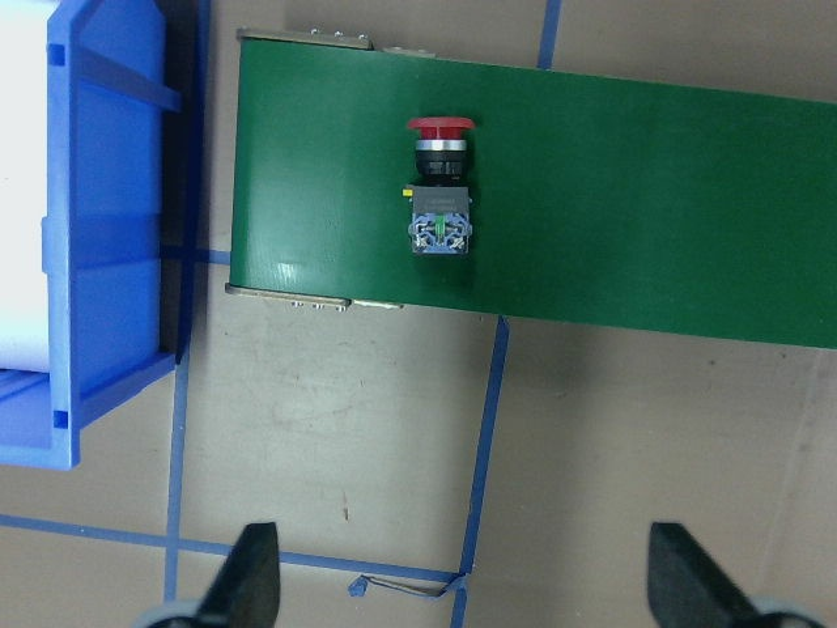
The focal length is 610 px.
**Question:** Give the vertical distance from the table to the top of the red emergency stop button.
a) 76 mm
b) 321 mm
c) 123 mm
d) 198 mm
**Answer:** a)

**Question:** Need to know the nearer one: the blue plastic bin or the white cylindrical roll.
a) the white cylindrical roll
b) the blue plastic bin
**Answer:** b)

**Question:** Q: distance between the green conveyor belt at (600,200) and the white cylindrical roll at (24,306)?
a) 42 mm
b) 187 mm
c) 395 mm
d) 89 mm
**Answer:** c)

